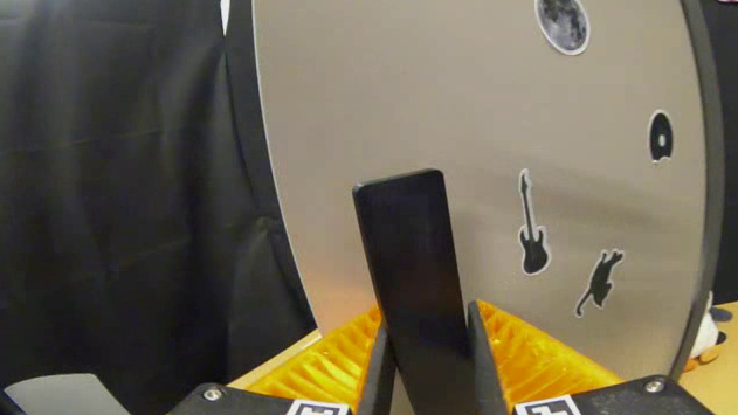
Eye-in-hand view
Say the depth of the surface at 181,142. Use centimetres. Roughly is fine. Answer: approximately 112 cm
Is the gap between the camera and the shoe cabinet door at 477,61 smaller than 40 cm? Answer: yes
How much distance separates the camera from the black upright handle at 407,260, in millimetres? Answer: approximately 140 mm
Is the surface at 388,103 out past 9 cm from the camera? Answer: yes
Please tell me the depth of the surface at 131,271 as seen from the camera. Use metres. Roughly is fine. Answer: approximately 0.98 m
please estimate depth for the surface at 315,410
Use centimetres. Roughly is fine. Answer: approximately 8 cm
